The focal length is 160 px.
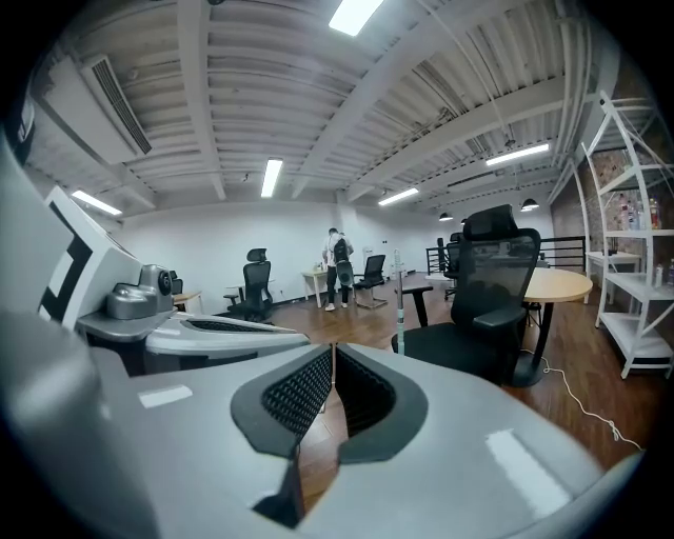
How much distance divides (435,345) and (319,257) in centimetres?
370.5

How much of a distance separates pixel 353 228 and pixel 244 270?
3345 mm

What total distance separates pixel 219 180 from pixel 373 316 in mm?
3615

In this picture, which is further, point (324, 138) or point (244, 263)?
point (244, 263)

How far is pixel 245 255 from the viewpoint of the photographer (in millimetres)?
3308

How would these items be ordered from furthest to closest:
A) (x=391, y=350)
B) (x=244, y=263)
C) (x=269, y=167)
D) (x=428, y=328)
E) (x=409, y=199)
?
1. (x=409, y=199)
2. (x=244, y=263)
3. (x=269, y=167)
4. (x=391, y=350)
5. (x=428, y=328)

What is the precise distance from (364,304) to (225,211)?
11.937 ft

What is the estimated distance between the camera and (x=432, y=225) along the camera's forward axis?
6.212m

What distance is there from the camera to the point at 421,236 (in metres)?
6.046

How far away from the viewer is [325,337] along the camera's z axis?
6.564 ft

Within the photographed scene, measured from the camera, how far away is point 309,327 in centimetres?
234.5

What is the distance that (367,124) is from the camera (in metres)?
1.913

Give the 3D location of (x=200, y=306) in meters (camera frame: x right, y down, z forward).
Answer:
(-2.482, 0.719, 2.355)

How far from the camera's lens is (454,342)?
0.670m

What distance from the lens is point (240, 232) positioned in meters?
3.222

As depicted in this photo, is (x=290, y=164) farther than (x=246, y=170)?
Yes

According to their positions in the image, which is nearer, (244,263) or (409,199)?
(244,263)

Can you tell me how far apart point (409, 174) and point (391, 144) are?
1.509 meters

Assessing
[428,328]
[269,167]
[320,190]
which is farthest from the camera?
[320,190]

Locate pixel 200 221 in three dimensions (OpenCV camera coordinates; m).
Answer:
(-2.936, -1.003, 2.765)

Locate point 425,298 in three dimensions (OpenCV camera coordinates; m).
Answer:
(1.825, 0.624, 2.945)

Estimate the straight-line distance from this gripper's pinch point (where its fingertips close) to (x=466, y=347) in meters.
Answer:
0.877

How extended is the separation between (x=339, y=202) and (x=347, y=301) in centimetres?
272.8

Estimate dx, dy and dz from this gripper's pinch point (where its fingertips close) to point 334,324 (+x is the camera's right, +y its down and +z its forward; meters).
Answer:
(-0.018, 0.830, 2.267)

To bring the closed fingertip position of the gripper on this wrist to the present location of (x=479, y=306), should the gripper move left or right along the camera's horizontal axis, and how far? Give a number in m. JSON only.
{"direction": "right", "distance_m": 0.780}

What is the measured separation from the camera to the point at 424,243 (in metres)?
6.124

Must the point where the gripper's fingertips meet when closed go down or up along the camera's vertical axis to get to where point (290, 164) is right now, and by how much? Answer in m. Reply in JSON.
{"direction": "up", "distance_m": 2.117}
